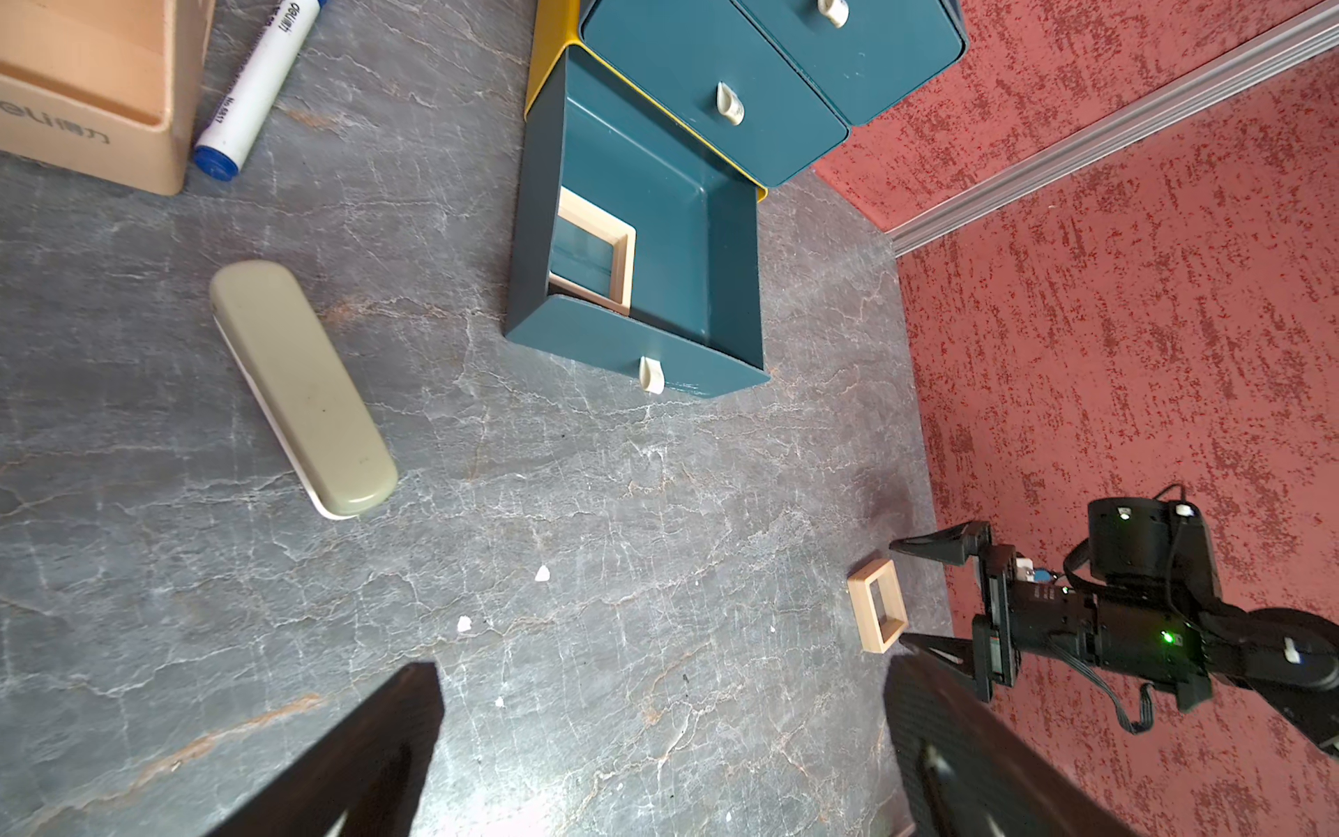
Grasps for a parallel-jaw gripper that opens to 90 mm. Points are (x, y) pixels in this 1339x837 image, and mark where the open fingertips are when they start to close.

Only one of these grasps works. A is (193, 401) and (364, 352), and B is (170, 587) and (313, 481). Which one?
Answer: A

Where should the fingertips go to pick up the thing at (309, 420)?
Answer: [[232, 428], [363, 382]]

